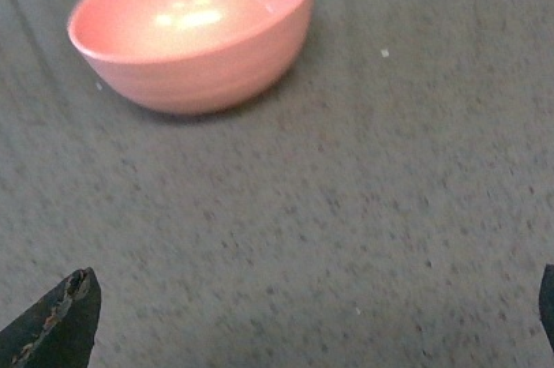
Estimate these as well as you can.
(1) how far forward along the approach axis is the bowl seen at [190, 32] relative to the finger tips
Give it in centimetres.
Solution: 27.3 centimetres ahead.
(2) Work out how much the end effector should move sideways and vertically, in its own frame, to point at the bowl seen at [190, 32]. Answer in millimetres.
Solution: It's 54 millimetres to the left and 37 millimetres down.
